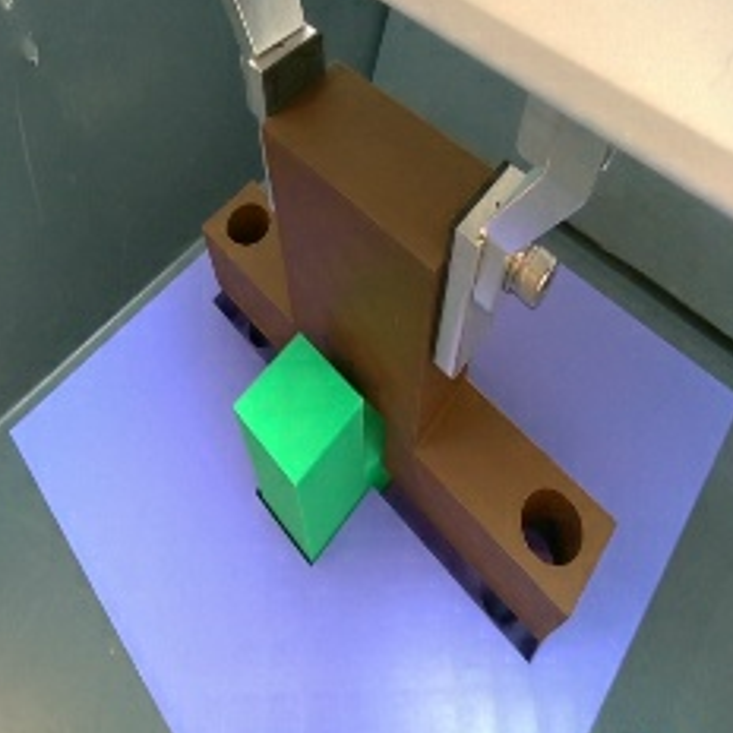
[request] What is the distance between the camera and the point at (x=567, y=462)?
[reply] Roughly 207 mm
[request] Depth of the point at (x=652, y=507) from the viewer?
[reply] Roughly 198 mm
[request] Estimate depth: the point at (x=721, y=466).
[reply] Roughly 265 mm
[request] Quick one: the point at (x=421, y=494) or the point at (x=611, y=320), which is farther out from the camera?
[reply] The point at (x=611, y=320)
